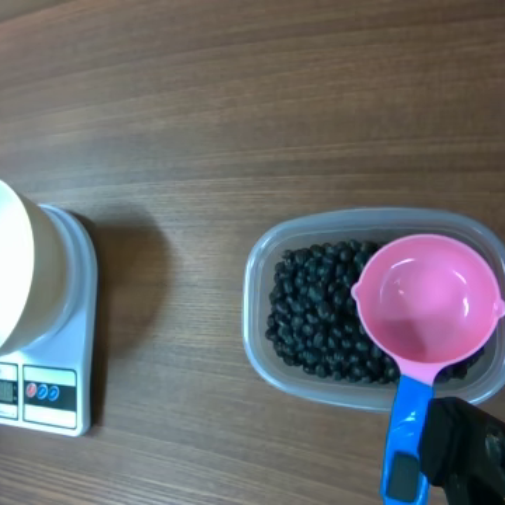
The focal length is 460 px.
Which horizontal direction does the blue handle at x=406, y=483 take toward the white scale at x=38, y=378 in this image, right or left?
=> Left
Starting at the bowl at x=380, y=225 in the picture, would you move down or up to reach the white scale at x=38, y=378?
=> Down
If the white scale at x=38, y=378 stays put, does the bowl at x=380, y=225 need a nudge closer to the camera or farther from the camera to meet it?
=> Farther
